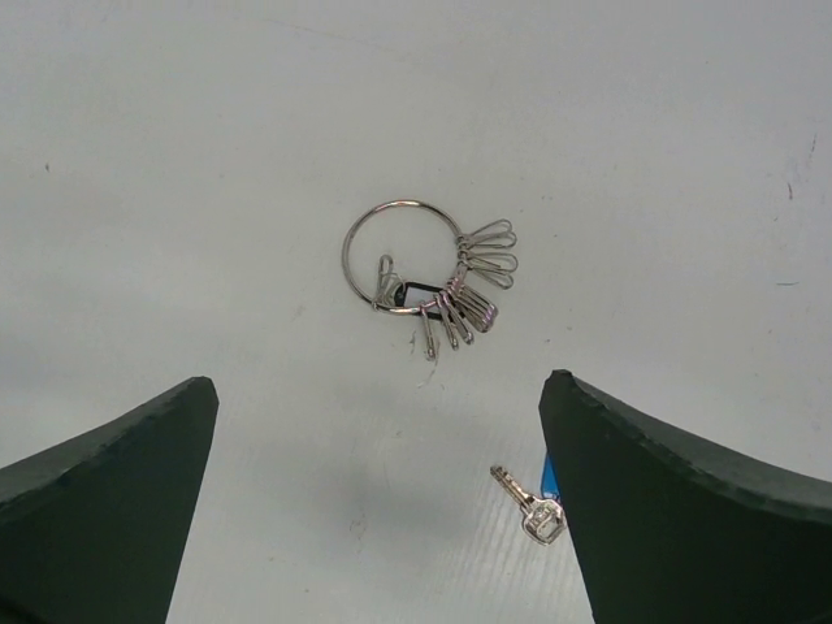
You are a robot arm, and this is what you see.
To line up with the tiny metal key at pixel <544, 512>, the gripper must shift right.
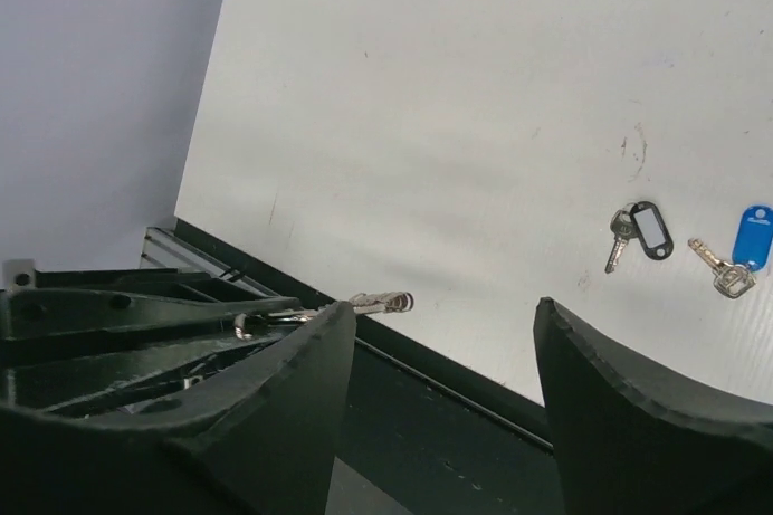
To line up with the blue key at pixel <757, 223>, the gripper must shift right.
